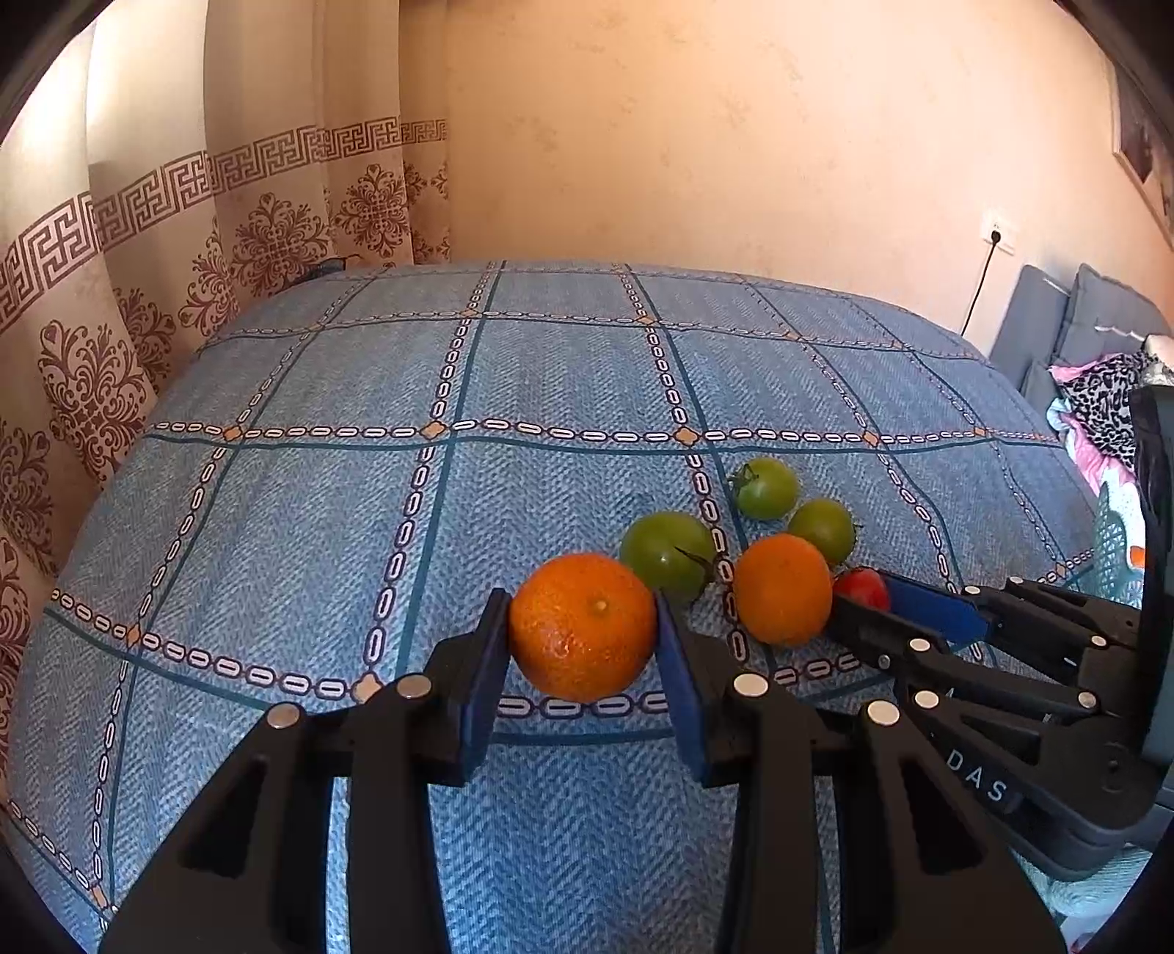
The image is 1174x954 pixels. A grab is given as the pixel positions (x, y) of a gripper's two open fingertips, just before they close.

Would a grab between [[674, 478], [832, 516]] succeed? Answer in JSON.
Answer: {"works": true}

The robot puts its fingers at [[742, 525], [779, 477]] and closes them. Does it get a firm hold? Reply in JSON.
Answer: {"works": true}

